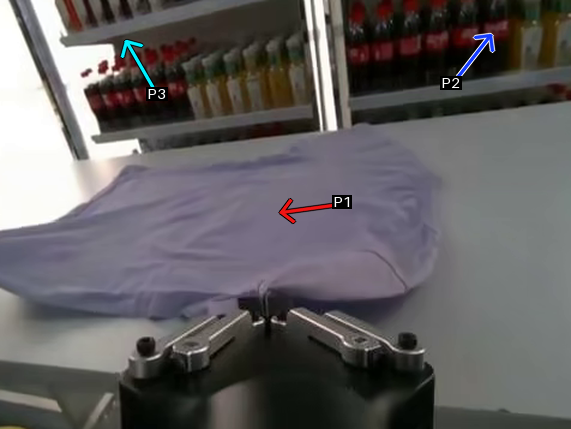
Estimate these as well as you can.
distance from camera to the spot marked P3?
roughly 162.9 centimeters

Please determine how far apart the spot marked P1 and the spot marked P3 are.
roughly 149.4 centimeters

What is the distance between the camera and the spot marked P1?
roughly 50.7 centimeters

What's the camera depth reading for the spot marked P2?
roughly 108.8 centimeters

